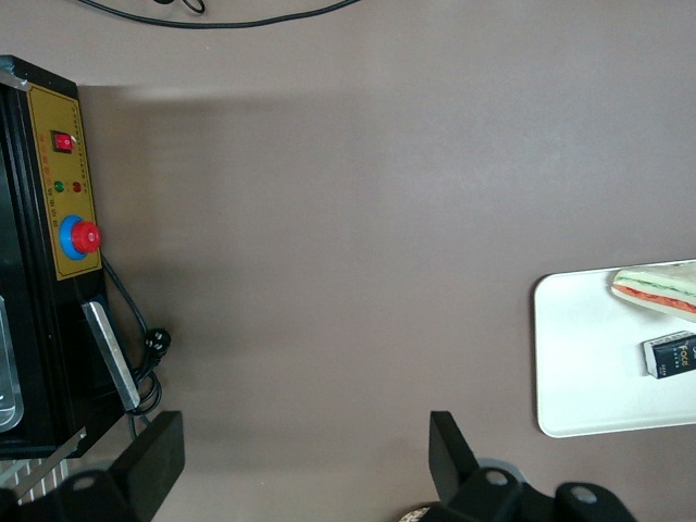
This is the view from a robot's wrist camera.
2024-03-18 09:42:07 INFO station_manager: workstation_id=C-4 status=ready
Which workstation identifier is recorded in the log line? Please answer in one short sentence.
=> The recorded workstation identifier is C-4.
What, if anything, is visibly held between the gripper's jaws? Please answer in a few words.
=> Nothing visible.
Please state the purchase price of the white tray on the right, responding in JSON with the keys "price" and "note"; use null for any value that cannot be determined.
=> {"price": null, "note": "The purchase price cannot be determined from the photo."}
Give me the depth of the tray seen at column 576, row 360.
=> 63 cm
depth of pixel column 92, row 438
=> 51 cm
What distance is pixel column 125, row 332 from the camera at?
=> 60 cm
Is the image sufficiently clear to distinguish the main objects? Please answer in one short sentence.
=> Yes, the image is sufficiently clear to distinguish the main objects.
